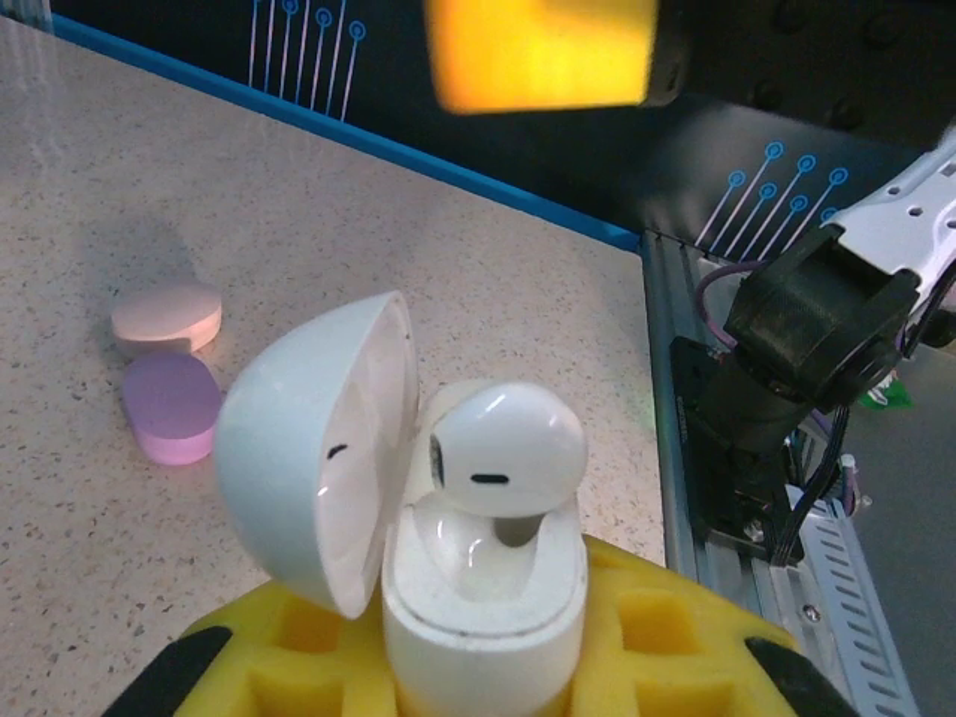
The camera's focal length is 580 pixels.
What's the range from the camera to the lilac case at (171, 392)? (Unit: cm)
Maybe 28 cm.
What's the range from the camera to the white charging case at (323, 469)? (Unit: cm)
Maybe 5 cm.
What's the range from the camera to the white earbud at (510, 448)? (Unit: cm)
Maybe 6 cm.
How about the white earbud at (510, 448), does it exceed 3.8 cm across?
no
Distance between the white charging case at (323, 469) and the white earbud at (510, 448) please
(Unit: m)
I'd say 0.02 m.
